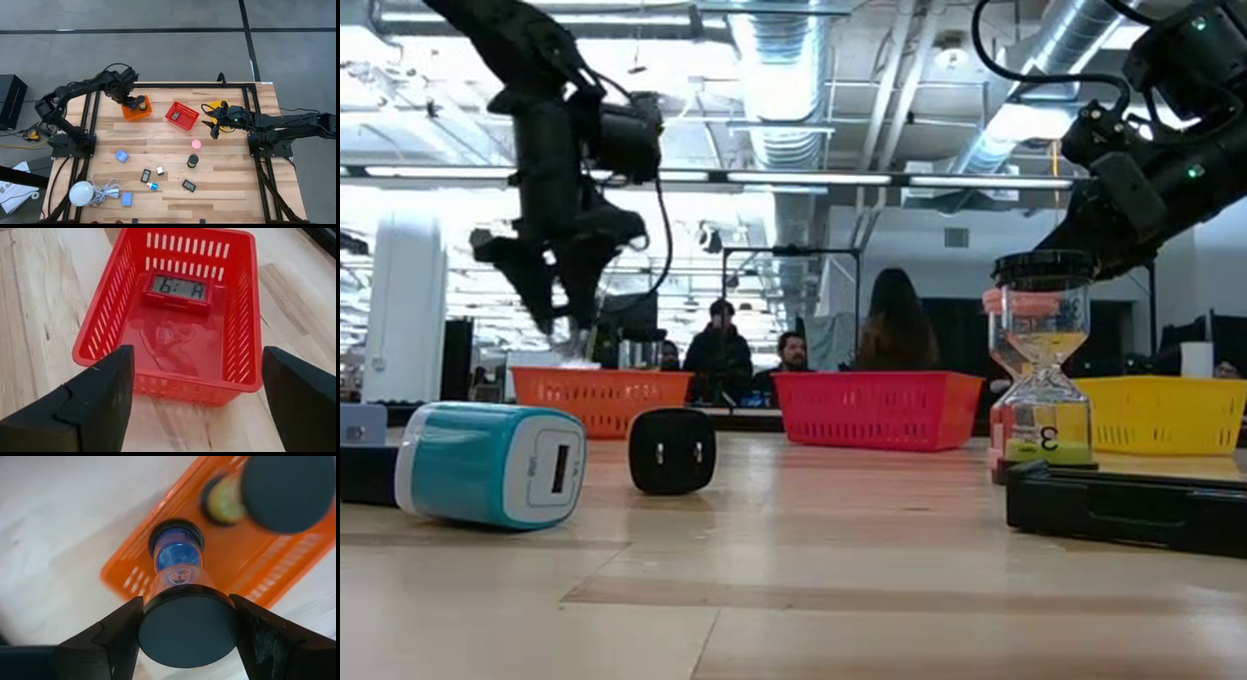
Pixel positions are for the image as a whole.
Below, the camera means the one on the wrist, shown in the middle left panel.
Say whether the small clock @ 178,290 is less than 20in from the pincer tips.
yep

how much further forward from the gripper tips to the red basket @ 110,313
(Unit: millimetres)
130mm

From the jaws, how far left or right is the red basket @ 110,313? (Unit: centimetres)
5.5cm left

